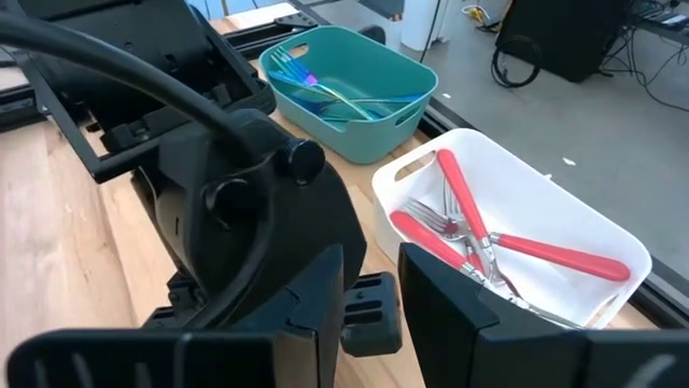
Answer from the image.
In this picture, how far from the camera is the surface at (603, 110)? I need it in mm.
The distance between the camera and the surface at (603, 110) comes out to 1895 mm.
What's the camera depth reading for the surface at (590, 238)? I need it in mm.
From the viewpoint of this photo, the surface at (590, 238) is 299 mm away.
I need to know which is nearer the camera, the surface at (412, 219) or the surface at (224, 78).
Between the surface at (412, 219) and the surface at (224, 78), the lens is nearest to the surface at (224, 78).
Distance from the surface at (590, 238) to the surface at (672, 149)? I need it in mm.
Measured in 3D, the distance from the surface at (672, 149) to the surface at (590, 238) is 1994 mm.
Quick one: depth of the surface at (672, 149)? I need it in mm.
From the lens, the surface at (672, 149) is about 1692 mm away.
